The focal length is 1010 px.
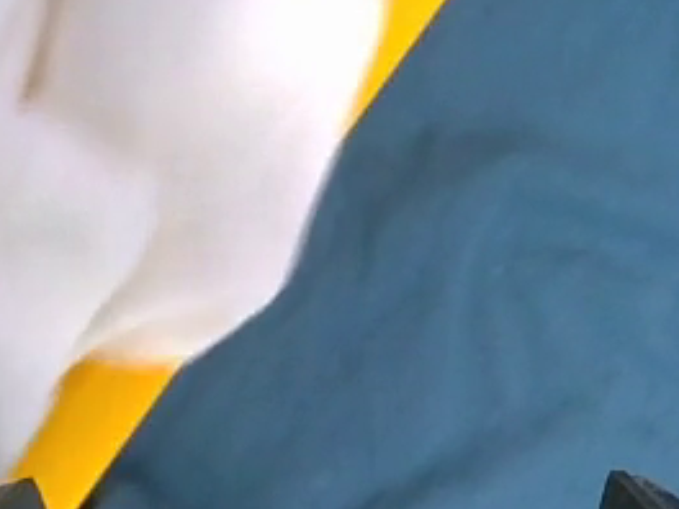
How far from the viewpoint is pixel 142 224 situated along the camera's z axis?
143 mm

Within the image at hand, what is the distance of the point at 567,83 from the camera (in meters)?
0.278

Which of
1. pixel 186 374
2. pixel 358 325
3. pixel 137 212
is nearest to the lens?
pixel 137 212

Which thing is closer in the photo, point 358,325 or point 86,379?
point 86,379

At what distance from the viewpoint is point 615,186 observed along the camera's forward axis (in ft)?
0.955

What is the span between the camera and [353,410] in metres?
0.256

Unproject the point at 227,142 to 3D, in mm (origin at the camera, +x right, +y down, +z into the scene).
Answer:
(-16, -16, 148)

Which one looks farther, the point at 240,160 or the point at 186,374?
the point at 186,374

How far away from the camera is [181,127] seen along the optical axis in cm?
14.6

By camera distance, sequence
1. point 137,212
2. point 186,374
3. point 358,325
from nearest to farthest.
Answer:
point 137,212
point 186,374
point 358,325

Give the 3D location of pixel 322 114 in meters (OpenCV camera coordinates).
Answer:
(-0.003, -0.020, 0.153)

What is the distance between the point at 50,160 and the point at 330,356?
0.129 metres

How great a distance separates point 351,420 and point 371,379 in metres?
0.012

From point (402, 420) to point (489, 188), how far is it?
0.065 metres

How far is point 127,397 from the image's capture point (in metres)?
0.160

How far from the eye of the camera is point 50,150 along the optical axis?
133 mm

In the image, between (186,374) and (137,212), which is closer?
(137,212)

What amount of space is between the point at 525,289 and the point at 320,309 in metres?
0.064

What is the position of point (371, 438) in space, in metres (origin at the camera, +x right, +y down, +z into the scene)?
(0.008, 0.048, 0.259)

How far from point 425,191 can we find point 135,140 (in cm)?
12.6

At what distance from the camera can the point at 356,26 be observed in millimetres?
155

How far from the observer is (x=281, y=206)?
154mm

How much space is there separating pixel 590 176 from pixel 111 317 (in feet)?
0.575
